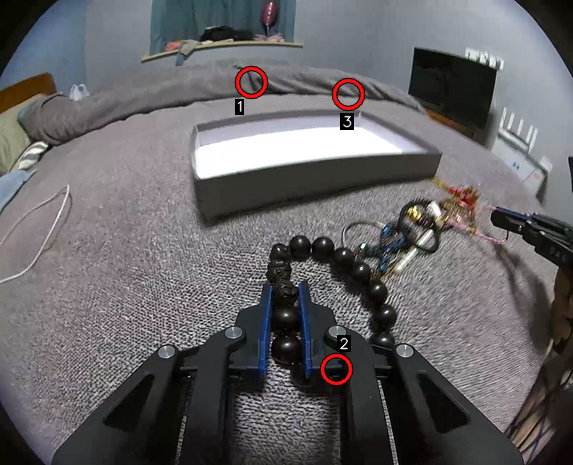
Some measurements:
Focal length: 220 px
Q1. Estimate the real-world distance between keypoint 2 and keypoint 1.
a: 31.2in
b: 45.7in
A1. a

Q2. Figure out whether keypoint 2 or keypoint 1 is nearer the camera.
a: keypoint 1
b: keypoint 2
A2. b

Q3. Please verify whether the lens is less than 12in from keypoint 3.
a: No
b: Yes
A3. a

